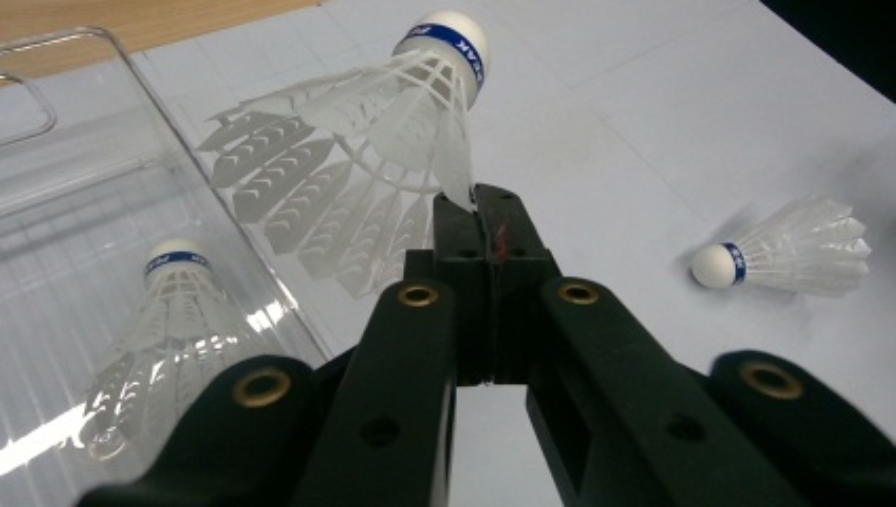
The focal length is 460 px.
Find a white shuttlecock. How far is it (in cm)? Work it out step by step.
Pixel: (801, 254)
Endpoints: (778, 288), (785, 208)
Apparent size = √((785 − 778)² + (288 − 208)²) = 80 px
Physical size ≈ 4.8 cm
Depth = focal length × physical size ÷ apparent size = 460 × 4.8 ÷ 80 = 27.6 cm
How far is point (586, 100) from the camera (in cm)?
33.8
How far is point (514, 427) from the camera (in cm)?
21.7
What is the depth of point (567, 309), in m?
0.075
